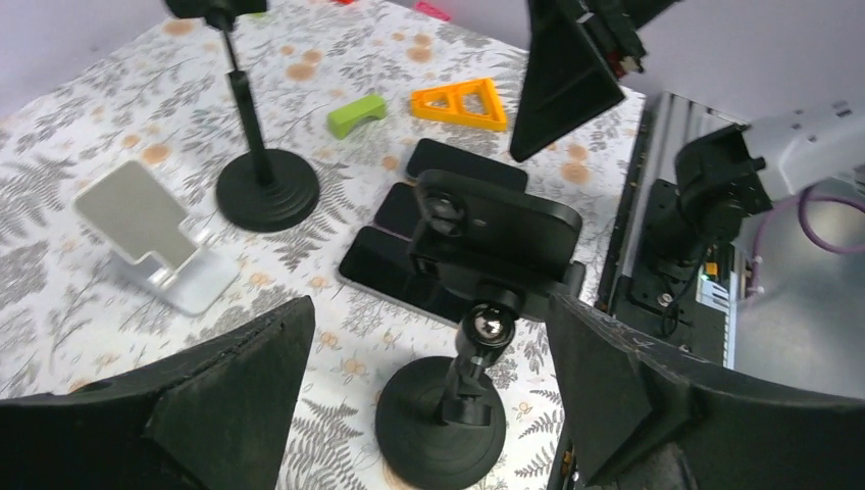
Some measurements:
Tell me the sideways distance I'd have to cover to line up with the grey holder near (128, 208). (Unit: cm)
left by 24.7 centimeters
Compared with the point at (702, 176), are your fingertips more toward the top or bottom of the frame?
bottom
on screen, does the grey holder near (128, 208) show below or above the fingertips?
above
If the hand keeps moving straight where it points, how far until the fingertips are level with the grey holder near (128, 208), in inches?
6.7 inches
